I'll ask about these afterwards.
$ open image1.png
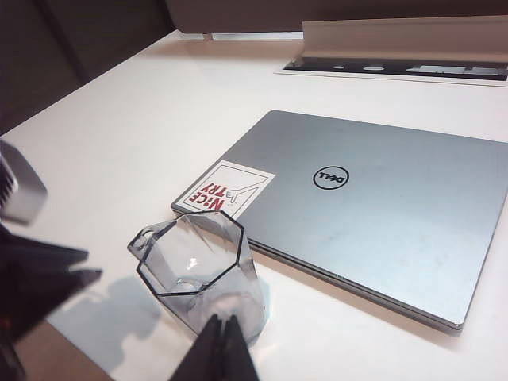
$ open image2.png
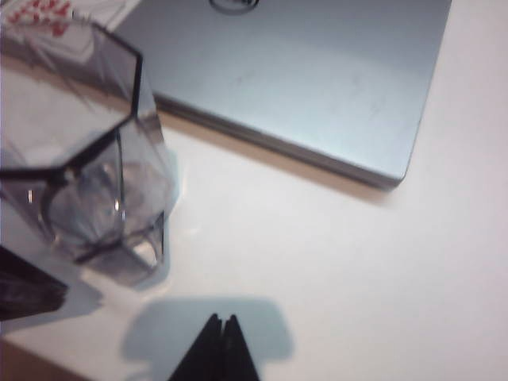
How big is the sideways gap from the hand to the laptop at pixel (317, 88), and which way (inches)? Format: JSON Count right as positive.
{"right_in": 1.8}
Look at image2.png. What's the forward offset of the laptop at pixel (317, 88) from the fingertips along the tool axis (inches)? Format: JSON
{"estimate_in": 7.2}
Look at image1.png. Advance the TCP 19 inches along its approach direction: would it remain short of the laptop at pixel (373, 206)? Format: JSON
{"estimate": false}
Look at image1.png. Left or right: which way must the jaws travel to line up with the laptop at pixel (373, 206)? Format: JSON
{"estimate": "right"}
